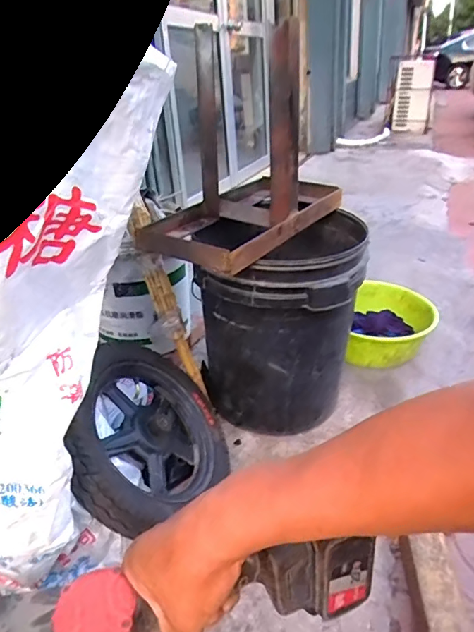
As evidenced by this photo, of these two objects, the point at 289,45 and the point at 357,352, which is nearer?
the point at 289,45

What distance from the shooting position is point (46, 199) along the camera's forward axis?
1.226ft

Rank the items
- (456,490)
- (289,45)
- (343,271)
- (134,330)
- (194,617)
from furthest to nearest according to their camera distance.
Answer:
(134,330) > (343,271) > (289,45) > (194,617) > (456,490)

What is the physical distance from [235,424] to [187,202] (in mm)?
1445

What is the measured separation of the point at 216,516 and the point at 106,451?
47.2 cm

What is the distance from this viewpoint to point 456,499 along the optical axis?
0.256m

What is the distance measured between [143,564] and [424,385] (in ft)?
3.376

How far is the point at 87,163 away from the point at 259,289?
18.21 inches

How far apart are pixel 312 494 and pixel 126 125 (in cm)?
33.0

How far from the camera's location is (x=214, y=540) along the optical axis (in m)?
0.312

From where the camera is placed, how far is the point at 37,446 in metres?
0.503

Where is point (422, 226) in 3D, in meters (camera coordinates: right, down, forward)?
(0.928, -0.445, 2.331)

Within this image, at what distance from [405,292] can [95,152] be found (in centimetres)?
115.7

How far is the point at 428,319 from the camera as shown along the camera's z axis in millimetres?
1311

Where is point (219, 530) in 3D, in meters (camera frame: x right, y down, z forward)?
(-0.012, 0.143, 0.311)

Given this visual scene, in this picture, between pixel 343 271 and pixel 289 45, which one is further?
pixel 343 271

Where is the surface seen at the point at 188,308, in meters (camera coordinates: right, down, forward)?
(-0.133, -0.020, 1.290)

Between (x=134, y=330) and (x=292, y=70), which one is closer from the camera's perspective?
(x=292, y=70)

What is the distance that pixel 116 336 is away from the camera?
113.9 centimetres

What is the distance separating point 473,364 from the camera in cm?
135.1

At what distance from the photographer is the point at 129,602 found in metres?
0.337

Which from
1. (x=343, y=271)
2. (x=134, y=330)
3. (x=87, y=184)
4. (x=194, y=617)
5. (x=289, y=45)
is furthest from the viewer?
(x=134, y=330)

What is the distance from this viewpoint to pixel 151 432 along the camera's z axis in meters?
0.806
